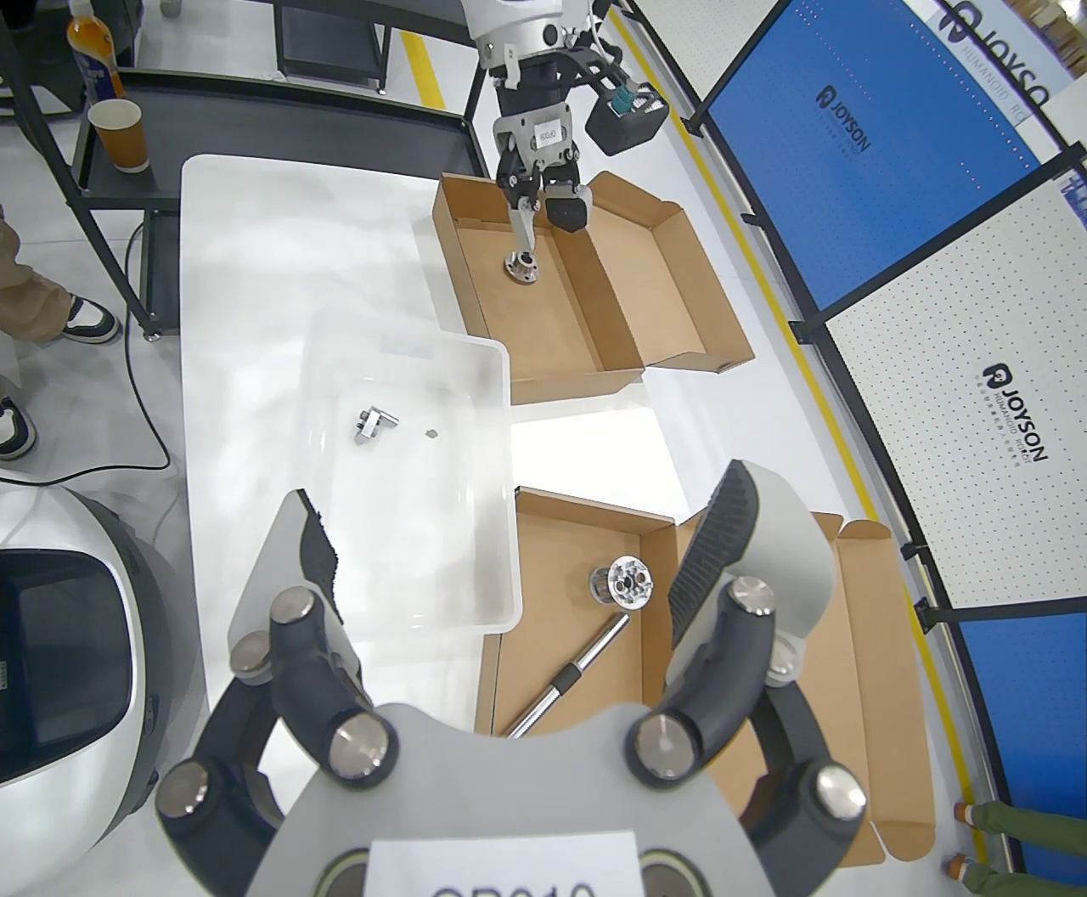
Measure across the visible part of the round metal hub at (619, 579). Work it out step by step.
True span ~ 5.5 cm
Edge pixels: (613, 560), (630, 611)
Apparent span = sqrt((630 - 613)**2 + (611 - 560)**2) = 54 px
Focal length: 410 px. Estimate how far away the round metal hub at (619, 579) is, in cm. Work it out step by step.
Distance = focal length * true span / apparent span = 410 * 5.5 / 54 = 41.8 cm
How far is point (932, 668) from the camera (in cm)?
152.4
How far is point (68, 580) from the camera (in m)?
0.53
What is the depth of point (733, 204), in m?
2.12
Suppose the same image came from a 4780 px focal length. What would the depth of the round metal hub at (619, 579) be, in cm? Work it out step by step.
Distance = focal length * true span / apparent span = 4780 * 5.5 / 54 = 486.9 cm
